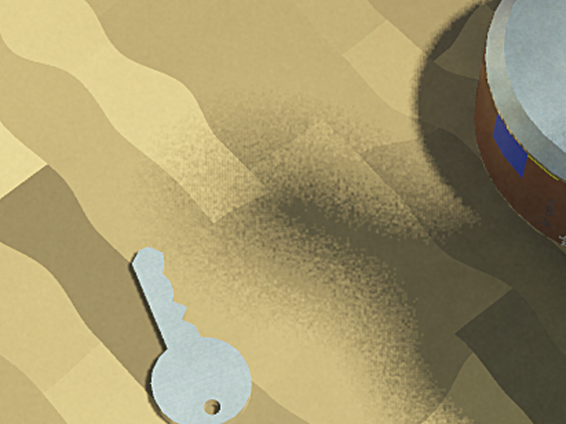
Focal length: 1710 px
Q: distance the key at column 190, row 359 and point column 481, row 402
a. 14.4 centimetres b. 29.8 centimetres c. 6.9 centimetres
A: c
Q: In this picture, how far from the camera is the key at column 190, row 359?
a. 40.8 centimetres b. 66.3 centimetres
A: a
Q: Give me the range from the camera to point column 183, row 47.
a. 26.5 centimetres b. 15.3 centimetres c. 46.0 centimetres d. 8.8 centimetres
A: c
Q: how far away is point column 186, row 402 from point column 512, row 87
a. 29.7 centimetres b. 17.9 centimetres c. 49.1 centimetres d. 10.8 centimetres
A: d
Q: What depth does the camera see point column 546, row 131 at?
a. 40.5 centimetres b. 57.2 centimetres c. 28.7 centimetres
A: a
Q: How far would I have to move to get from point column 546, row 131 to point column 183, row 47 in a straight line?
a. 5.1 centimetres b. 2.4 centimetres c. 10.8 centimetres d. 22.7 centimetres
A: c
